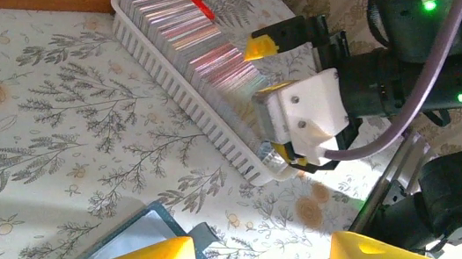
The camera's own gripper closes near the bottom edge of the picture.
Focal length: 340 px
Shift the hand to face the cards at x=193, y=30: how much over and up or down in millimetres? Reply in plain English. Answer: Aligning the claw with the cards at x=193, y=30 in the tool frame takes 74 millimeters to the left and 1 millimeter up.
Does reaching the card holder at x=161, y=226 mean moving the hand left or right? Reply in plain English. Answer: To grasp the card holder at x=161, y=226, the jaws have to slide left.
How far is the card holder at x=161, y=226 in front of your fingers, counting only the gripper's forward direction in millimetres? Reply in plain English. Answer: The along-axis distance from the fingertips to the card holder at x=161, y=226 works out to 152 millimeters.
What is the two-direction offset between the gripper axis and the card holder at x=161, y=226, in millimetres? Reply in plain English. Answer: To line the gripper up with the card holder at x=161, y=226 in its own frame, it should move 82 millimeters to the left and 129 millimeters down.
